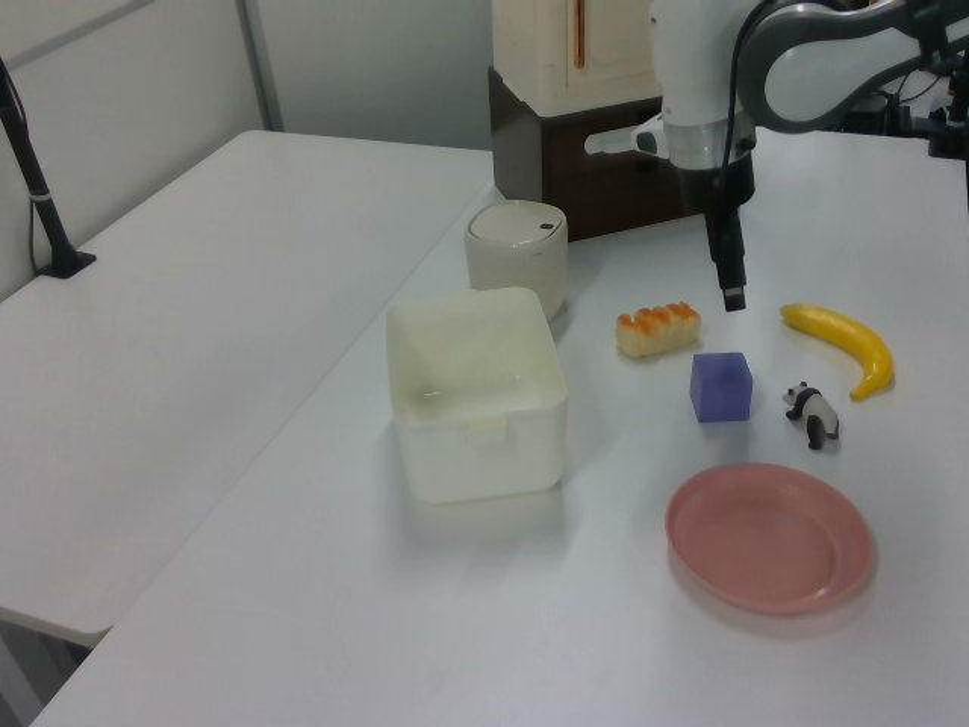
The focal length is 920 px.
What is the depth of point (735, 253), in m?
0.936
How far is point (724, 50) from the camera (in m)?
0.847
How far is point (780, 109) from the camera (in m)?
0.778
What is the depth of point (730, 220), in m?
0.951
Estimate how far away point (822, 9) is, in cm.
77.7
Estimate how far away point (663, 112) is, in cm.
91.7
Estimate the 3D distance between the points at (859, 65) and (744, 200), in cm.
21.0
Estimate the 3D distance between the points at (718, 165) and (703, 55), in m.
0.119
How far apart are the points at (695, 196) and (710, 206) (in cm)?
1.9
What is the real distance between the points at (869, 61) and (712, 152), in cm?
18.0
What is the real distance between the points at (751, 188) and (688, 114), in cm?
11.7
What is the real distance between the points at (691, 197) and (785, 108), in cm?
18.7
